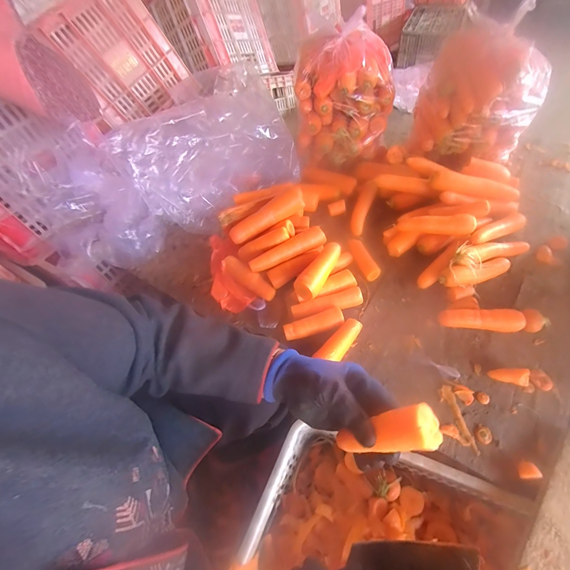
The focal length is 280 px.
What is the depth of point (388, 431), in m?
0.263
